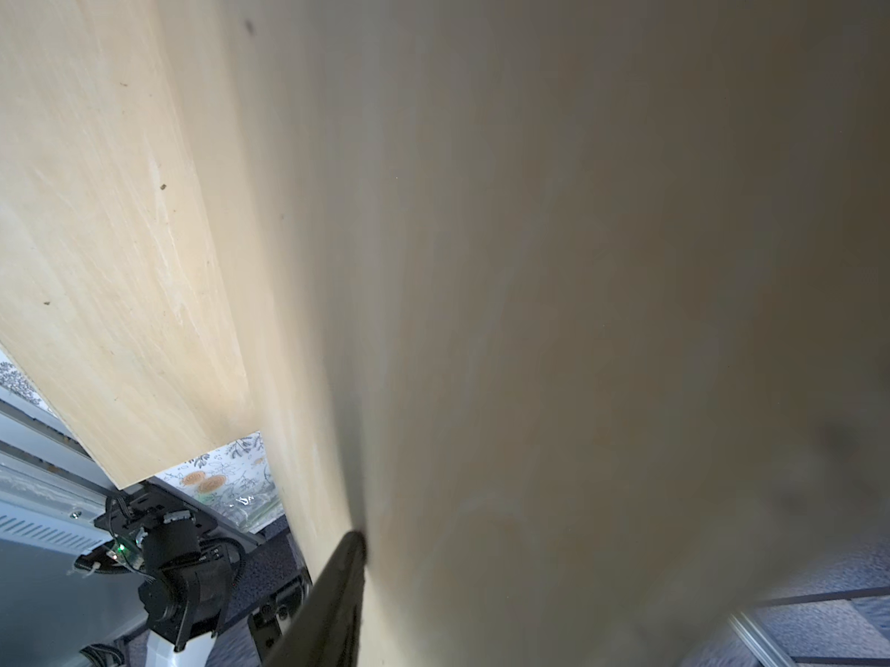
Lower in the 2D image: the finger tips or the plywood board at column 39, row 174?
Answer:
The finger tips
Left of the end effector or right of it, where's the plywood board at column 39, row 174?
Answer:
Left
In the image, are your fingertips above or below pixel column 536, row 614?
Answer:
Above
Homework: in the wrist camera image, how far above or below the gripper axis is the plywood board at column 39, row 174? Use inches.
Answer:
Up 2.6 in
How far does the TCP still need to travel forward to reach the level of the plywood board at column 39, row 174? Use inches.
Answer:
6.8 in
